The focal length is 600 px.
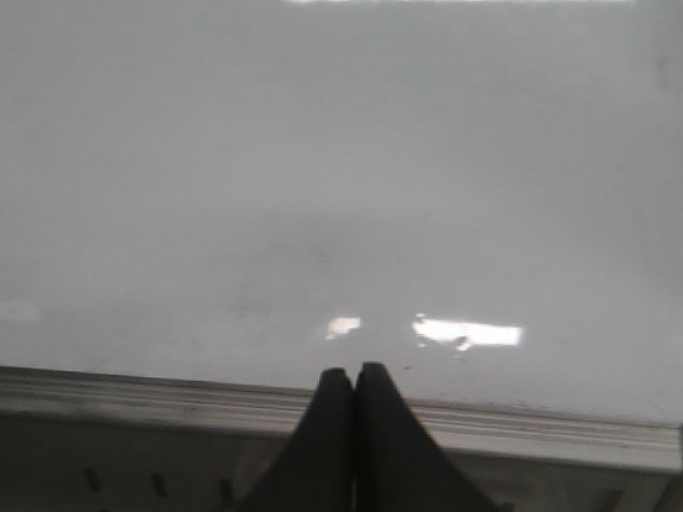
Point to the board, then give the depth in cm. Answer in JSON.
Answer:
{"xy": [326, 152], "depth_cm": 25.2}

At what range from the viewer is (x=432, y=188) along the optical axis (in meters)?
0.25

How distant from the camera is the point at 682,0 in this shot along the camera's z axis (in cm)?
24.1

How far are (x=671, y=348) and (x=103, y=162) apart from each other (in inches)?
9.55

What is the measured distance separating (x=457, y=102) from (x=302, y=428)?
0.19 m

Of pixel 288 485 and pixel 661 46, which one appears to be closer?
pixel 288 485

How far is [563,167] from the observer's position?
243mm

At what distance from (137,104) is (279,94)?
6.1 cm

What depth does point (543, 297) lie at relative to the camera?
0.24 metres

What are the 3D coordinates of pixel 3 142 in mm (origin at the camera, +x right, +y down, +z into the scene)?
(-145, -49, 265)

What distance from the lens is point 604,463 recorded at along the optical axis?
0.23m

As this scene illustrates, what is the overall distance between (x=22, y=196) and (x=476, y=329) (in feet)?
0.65

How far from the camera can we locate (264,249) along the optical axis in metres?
0.25

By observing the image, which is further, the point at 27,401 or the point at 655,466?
the point at 27,401

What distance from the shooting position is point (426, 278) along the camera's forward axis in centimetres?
24.6

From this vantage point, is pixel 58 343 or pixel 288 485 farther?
pixel 58 343

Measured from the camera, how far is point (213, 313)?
0.25 meters

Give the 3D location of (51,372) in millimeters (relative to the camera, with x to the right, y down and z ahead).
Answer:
(-119, 48, 254)
